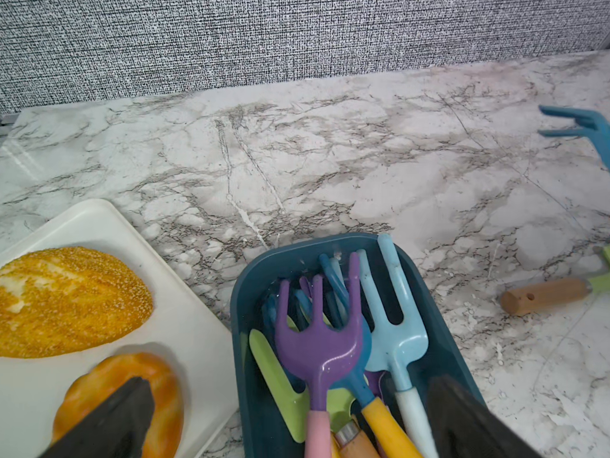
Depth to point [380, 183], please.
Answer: That's 39.4 centimetres.
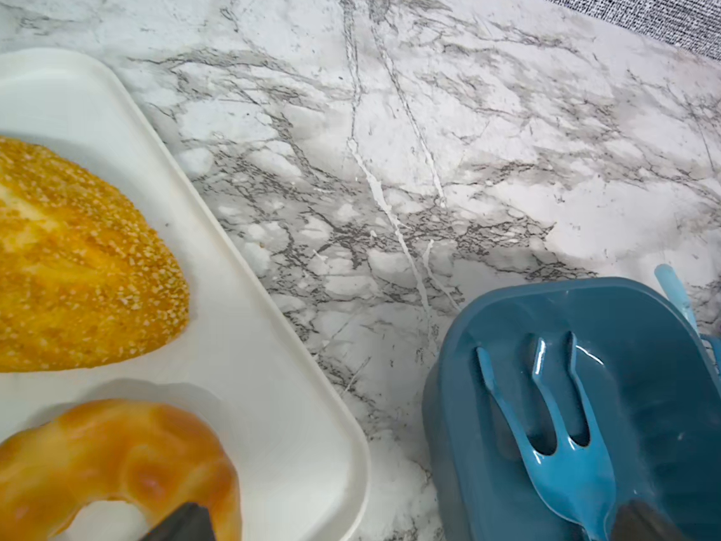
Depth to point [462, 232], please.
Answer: That's 29.3 centimetres.
